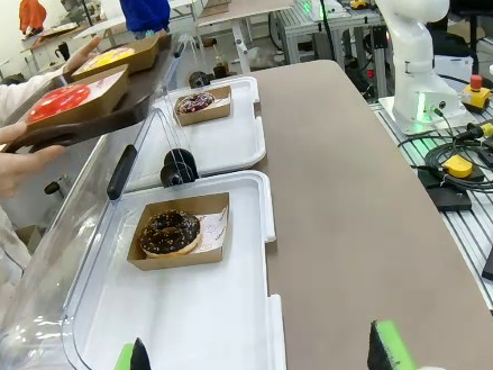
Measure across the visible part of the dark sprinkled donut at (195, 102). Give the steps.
Physical size ≈ 9.0 cm
Edge pixels: (178, 106), (214, 97)
Size in pixels = √((214 - 178)² + (106 - 97)²) = 37 px
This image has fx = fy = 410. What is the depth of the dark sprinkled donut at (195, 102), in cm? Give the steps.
Distance from the camera = focal length · physical size / size in pixels = 410 · 9.0 / 37 = 99.7 cm
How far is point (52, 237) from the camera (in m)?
0.384
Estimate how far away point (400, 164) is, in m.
0.640
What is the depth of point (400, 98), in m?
1.000
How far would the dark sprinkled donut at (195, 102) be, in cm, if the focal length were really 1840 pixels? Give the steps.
Distance from the camera = focal length · physical size / size in pixels = 1840 · 9.0 / 37 = 447.6 cm
